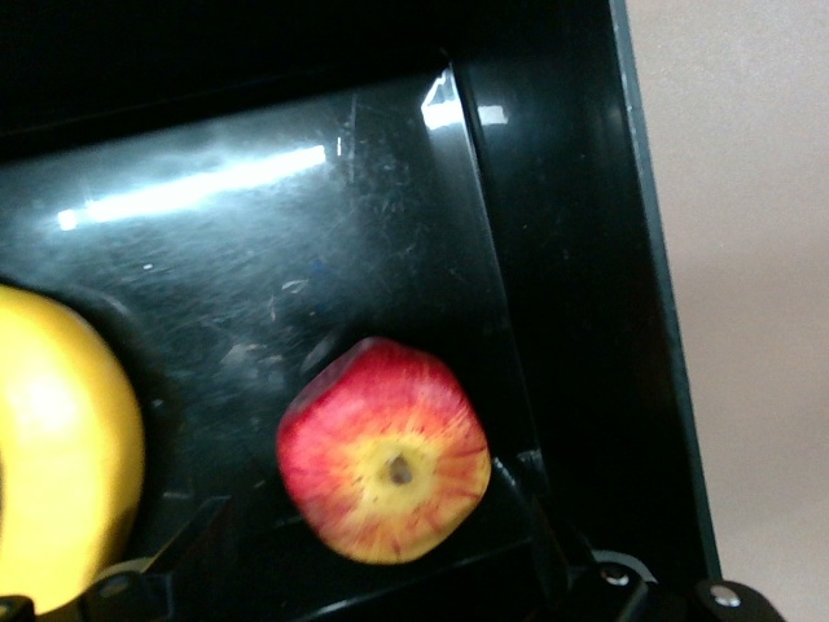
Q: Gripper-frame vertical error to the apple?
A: That's 2.2 centimetres up, gripper frame.
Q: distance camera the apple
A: The depth is 14.9 centimetres.
